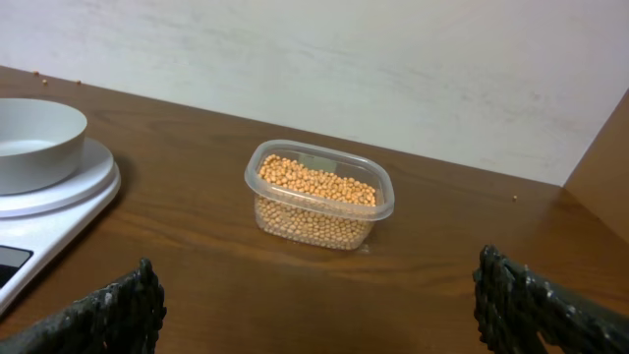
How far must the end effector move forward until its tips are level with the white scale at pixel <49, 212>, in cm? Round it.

17 cm

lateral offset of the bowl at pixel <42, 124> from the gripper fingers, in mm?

left: 282 mm

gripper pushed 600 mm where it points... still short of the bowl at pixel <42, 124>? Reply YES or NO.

NO

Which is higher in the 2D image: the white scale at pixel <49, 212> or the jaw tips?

the white scale at pixel <49, 212>

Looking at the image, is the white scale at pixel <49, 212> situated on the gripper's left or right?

left

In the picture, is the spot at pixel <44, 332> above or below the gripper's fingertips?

below

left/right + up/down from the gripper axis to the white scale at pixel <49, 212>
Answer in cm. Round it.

left: 24 cm, down: 8 cm

